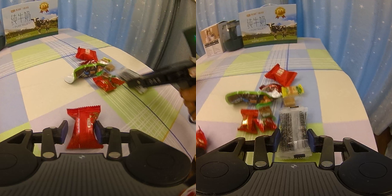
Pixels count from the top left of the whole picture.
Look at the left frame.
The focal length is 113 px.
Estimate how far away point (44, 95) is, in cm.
22.3
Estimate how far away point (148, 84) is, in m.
0.171
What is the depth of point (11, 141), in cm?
7.1
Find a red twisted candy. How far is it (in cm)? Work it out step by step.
Pixel: (84, 128)
Endpoints: (82, 106), (85, 149)
Apparent span = √((85 − 82)² + (149 − 106)²) = 43 px
True span ≈ 5.8 cm
Distance = focal length × true span / apparent span = 113 × 5.8 / 43 = 15.2 cm
